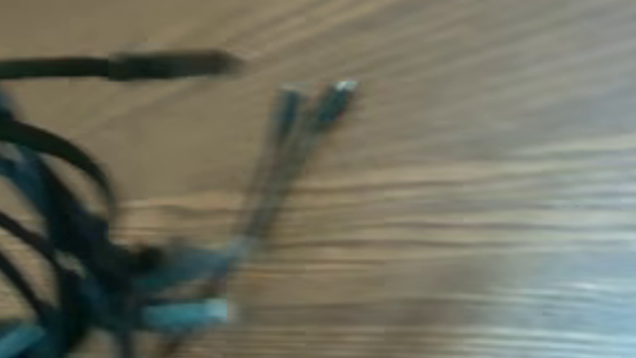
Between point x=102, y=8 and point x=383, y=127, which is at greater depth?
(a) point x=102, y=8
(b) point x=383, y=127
(a)

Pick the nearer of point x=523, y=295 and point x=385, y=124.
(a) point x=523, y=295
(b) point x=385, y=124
(a)

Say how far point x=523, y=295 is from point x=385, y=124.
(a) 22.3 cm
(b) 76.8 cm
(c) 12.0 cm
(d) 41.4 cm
(c)

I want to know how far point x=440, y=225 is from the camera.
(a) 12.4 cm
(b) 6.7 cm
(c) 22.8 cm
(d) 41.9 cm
(d)

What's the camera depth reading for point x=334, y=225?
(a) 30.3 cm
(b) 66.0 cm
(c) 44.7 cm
(c)

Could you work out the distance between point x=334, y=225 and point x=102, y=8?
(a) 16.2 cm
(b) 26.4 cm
(b)

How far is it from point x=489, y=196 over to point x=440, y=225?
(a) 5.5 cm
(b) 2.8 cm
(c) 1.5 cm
(b)

